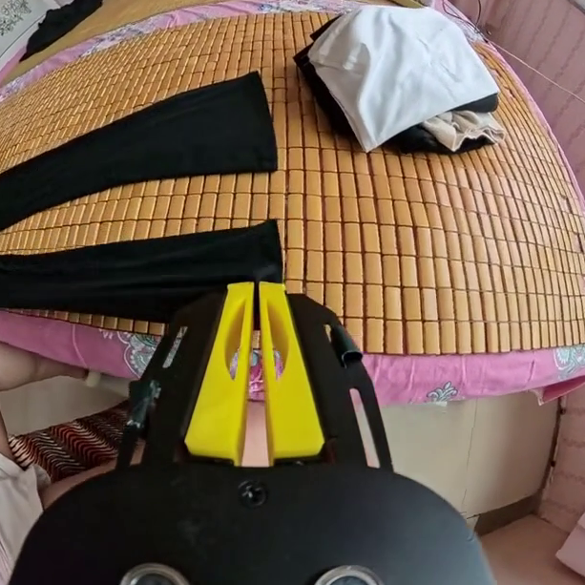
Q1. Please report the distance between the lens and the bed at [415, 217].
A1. Approx. 0.320 m.

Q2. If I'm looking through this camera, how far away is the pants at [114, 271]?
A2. Approx. 0.295 m.

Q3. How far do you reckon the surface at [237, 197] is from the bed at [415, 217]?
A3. Approx. 0.232 m.

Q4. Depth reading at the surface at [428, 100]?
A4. Approx. 0.283 m.

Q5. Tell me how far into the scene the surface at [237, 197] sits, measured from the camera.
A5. Approx. 0.328 m.

